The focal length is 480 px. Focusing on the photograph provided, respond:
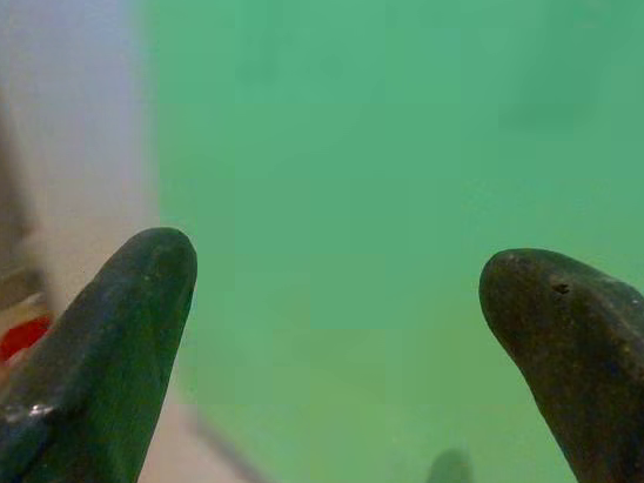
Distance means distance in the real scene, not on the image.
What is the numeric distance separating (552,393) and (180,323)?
2.64 inches

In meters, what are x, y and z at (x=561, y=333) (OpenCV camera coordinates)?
(0.038, 0.015, 0.078)

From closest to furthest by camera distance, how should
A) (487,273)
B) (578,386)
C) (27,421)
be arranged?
1. (27,421)
2. (578,386)
3. (487,273)

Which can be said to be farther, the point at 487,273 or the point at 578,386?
the point at 487,273

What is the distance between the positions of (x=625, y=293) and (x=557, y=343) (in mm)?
13

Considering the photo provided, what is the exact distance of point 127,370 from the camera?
6.7cm

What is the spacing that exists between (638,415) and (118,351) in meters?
0.069

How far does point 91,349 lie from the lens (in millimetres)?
61

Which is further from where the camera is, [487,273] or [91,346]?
[487,273]

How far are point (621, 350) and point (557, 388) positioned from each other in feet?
0.059

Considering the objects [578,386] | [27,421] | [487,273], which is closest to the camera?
[27,421]

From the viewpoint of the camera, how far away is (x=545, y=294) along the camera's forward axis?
8.0cm

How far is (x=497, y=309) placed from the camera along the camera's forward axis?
0.097 meters

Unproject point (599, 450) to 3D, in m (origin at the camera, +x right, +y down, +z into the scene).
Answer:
(0.041, 0.031, 0.073)

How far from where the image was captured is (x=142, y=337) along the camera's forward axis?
0.071 m

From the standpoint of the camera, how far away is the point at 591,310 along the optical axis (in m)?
0.070

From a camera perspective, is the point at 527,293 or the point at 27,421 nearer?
the point at 27,421

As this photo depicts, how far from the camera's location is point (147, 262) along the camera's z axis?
80 millimetres

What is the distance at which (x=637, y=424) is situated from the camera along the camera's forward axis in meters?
0.064

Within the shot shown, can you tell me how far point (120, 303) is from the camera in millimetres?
69

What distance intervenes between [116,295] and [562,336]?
0.070 m

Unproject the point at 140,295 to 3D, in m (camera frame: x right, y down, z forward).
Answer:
(-0.028, 0.008, 0.072)
